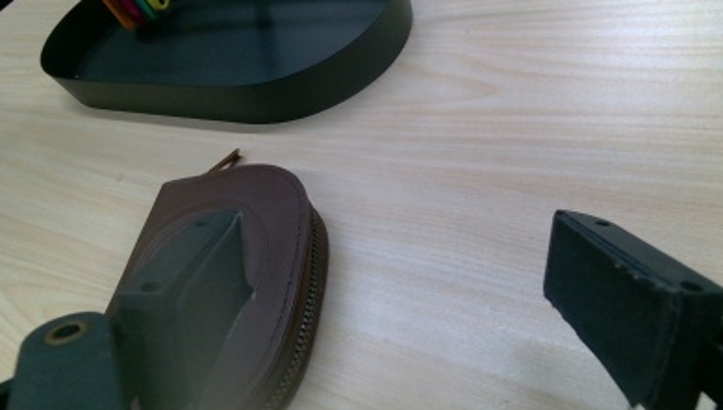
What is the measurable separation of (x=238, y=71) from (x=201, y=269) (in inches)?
8.92

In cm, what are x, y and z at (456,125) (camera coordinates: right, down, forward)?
(4.6, -3.8, 19.5)

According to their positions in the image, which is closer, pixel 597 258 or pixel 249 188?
pixel 597 258

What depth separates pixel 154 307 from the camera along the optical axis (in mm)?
63

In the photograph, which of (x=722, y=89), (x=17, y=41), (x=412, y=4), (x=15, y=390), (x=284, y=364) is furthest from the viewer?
(x=17, y=41)

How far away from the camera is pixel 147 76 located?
299mm

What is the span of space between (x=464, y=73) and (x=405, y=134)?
0.049m

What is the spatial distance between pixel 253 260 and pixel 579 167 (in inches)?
5.35

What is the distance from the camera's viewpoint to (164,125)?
0.261 meters

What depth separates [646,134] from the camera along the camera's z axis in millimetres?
165

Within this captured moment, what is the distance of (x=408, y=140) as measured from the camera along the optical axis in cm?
19.8

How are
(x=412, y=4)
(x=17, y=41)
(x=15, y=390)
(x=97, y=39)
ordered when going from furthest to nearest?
1. (x=17, y=41)
2. (x=97, y=39)
3. (x=412, y=4)
4. (x=15, y=390)

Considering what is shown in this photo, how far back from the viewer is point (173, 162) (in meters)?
0.238

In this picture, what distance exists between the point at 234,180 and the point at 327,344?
0.267 ft

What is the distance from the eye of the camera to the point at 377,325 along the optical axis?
0.153m

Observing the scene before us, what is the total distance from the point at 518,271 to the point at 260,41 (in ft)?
0.753

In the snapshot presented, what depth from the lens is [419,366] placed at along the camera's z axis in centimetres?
14.1

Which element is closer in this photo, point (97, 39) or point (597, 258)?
point (597, 258)

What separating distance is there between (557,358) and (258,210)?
0.398 ft

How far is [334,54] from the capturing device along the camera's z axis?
20.4 centimetres

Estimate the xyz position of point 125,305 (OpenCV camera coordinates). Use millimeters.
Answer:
(-37, 16, 63)

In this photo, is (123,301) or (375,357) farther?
(375,357)

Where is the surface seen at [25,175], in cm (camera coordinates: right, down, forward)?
(-23.2, -2.0, 27.4)
